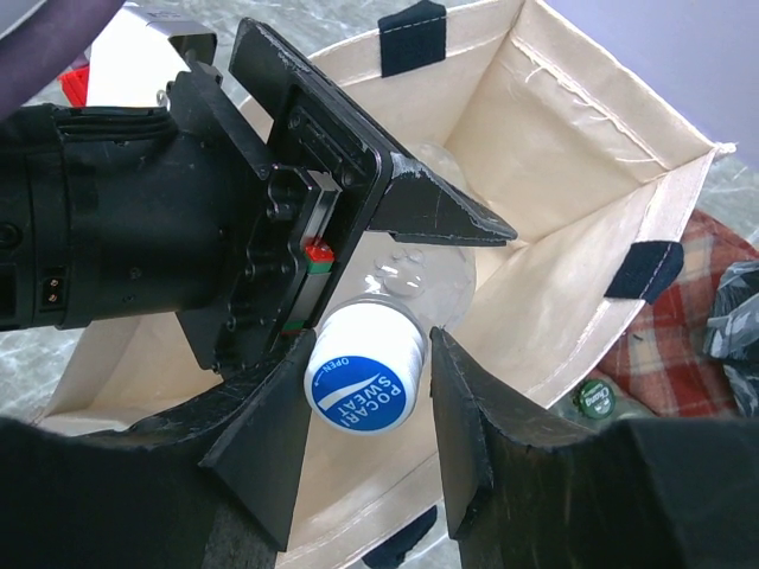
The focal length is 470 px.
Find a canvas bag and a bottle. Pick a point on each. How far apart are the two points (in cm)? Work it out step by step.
Canvas bag: at (573, 151), depth ≈ 31.0 cm
Bottle: at (399, 289), depth ≈ 14.3 cm
Difference in the image plane ≈ 15.0 cm
Depth difference = 31.0 − 14.3 = 16.7 cm
Total distance = √(difference in the image plane² + depth difference²) = √(15.0² + 16.7²) = 22.4 cm
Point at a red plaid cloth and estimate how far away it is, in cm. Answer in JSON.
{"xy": [657, 362], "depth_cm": 46.7}
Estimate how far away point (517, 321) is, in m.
0.330
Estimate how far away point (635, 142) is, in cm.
26.9
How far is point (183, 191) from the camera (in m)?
0.123
